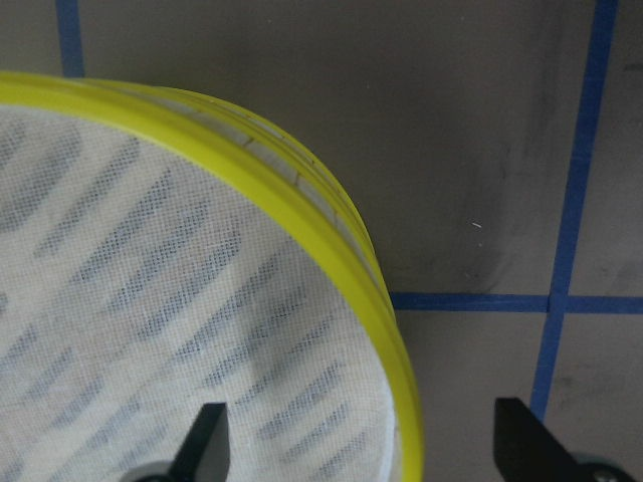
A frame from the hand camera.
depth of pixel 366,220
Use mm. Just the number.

231

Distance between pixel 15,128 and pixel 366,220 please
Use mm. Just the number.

148

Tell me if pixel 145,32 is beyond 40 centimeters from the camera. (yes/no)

No

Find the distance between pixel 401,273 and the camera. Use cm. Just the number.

23.9

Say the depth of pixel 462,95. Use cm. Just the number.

21.4

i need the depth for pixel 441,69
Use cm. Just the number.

21.1

